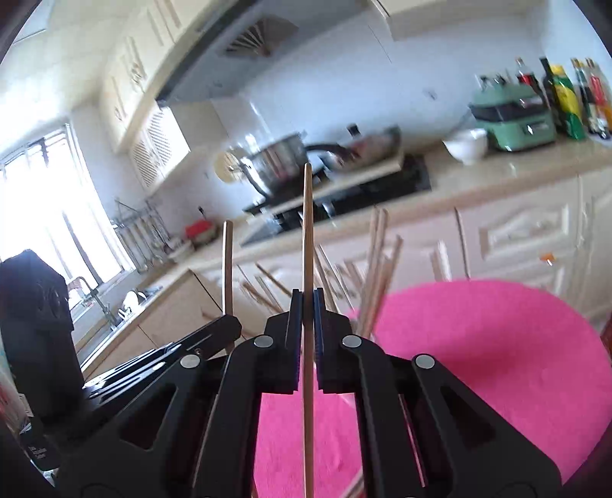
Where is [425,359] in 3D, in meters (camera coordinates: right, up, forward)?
(0.039, -0.040, 0.062)

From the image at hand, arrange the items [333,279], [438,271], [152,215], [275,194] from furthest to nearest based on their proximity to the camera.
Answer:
[152,215] > [275,194] > [333,279] > [438,271]

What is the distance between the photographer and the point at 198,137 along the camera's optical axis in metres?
1.114

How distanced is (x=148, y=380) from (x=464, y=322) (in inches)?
14.52

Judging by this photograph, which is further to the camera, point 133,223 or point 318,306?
point 133,223

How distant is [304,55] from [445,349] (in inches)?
47.70

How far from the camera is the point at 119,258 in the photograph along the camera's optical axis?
127.3 cm

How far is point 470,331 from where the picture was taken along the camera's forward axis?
0.835 ft

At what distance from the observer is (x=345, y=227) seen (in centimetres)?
62.0

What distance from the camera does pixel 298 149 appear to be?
890mm

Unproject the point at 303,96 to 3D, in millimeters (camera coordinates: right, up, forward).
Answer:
(-19, 681, 1004)

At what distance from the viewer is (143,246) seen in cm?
137.6

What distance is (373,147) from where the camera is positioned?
66.6 centimetres

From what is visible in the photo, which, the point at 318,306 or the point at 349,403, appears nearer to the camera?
the point at 318,306

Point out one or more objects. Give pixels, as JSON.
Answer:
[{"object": "single light chopstick", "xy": [307, 230]}]

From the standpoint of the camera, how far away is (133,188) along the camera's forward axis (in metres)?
1.366

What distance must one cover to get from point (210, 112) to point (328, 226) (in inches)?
43.41

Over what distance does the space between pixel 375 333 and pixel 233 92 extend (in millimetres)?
1326
